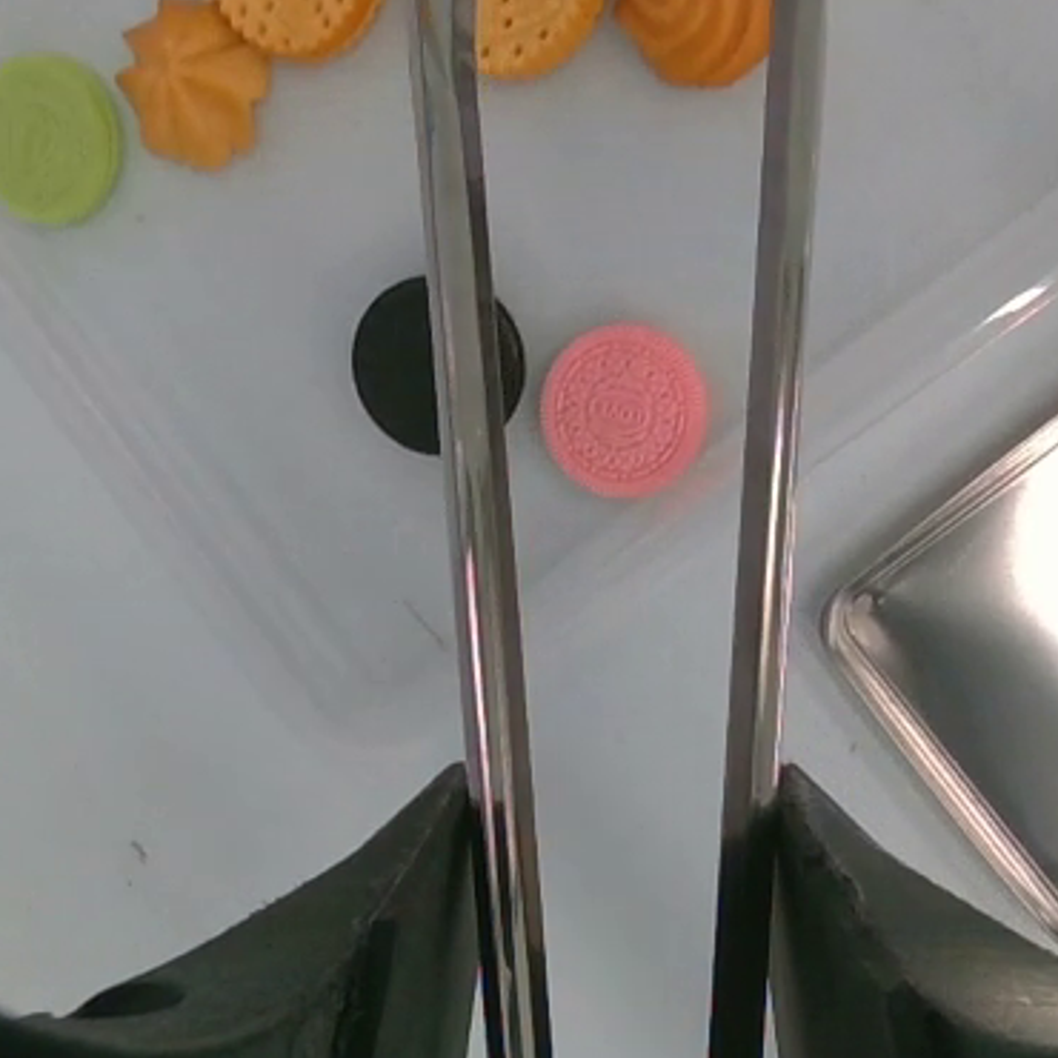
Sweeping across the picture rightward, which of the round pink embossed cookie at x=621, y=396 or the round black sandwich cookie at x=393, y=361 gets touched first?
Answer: the round black sandwich cookie
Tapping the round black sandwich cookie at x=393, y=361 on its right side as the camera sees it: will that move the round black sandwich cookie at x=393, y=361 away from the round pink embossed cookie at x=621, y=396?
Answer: yes
